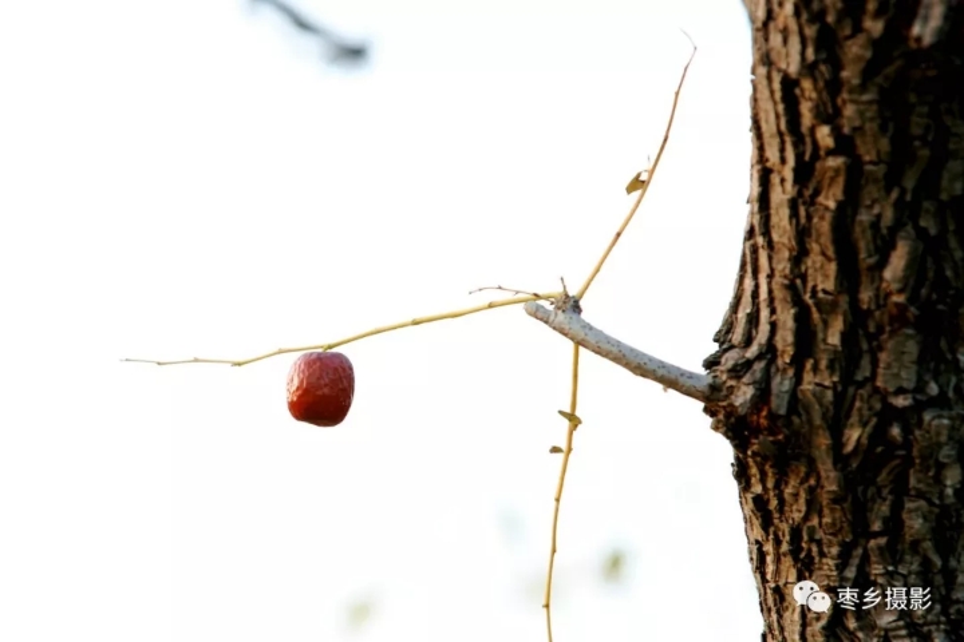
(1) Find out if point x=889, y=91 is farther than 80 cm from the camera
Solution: no
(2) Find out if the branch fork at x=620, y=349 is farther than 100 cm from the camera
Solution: no
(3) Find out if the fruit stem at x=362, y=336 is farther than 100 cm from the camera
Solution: no
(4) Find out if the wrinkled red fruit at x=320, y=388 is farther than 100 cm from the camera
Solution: no
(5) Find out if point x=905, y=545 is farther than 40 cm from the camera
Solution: yes
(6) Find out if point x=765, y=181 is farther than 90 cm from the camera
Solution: no
